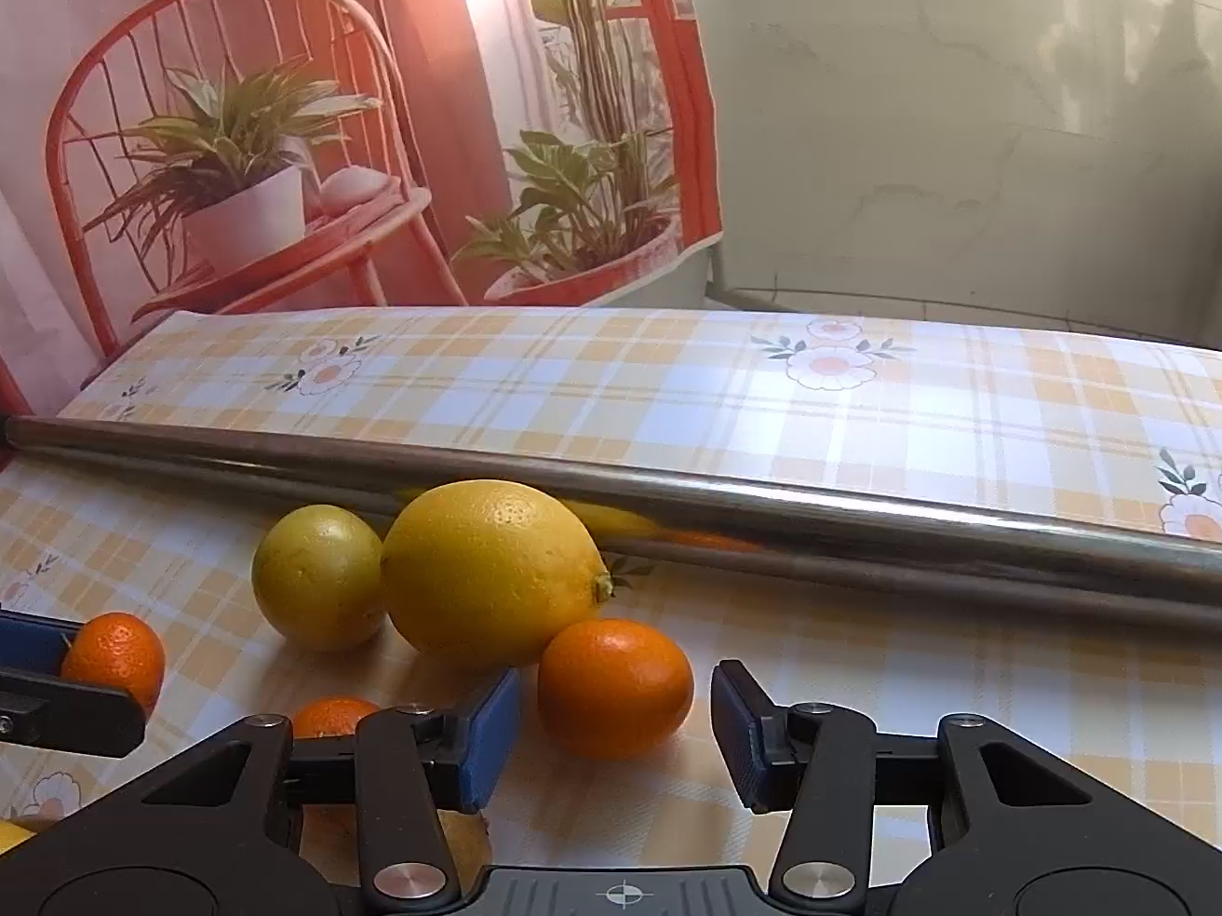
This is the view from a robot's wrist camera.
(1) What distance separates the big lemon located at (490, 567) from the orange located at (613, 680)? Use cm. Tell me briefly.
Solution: Just about 4.2 cm.
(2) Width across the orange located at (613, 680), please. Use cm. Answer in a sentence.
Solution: My estimate is 3.8 cm.
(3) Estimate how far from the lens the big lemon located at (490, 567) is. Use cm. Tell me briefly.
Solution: Depth: 17.2 cm.
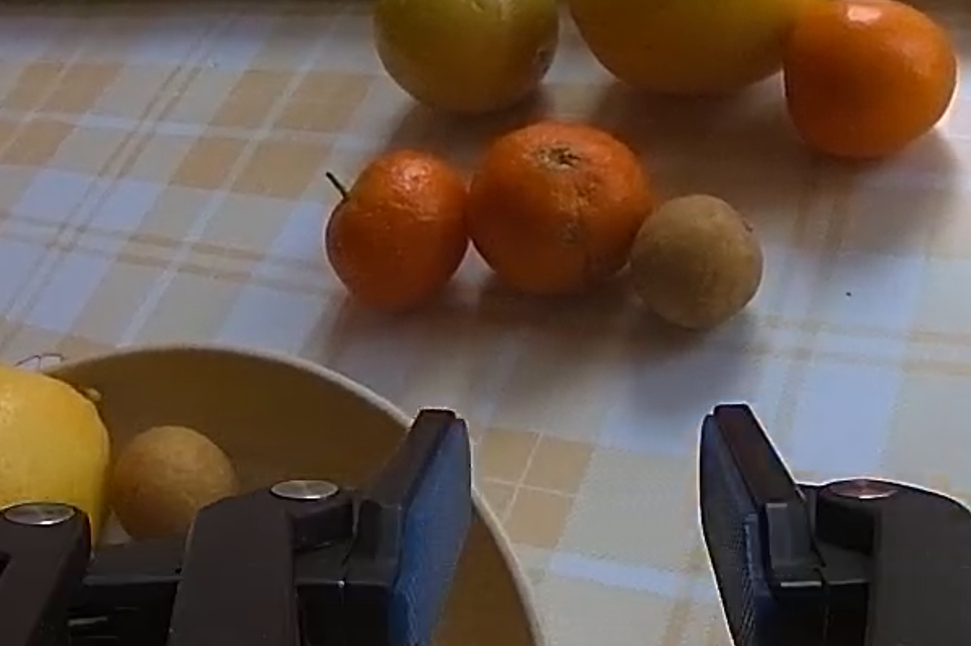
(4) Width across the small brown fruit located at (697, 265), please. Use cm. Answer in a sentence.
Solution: My estimate is 2.6 cm.
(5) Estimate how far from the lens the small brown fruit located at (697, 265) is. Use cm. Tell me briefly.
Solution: Depth: 24.0 cm.
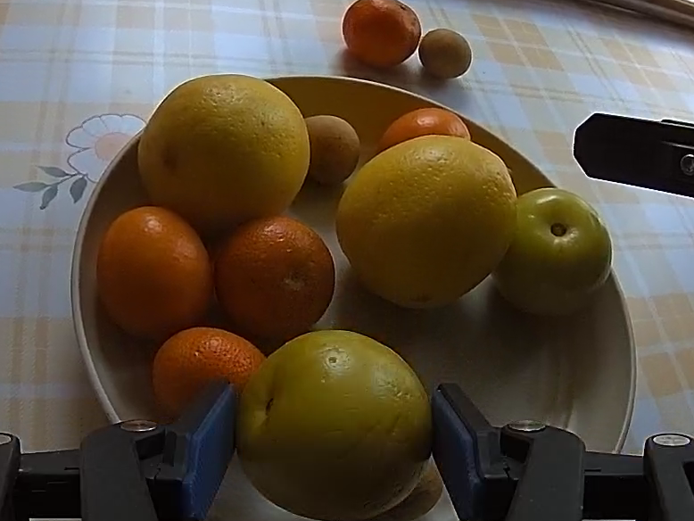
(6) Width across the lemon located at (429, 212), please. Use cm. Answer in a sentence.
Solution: My estimate is 5.9 cm.
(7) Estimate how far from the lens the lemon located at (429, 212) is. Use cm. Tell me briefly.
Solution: Depth: 20.6 cm.
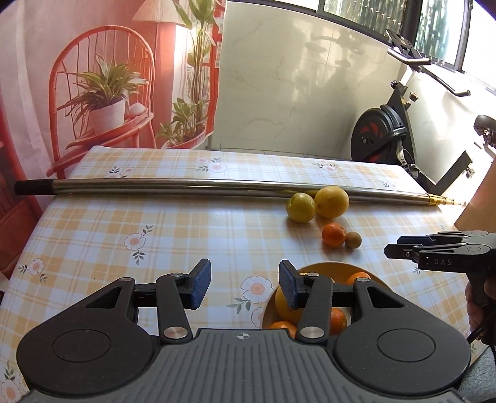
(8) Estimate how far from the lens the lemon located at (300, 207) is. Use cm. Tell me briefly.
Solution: Depth: 34.1 cm.
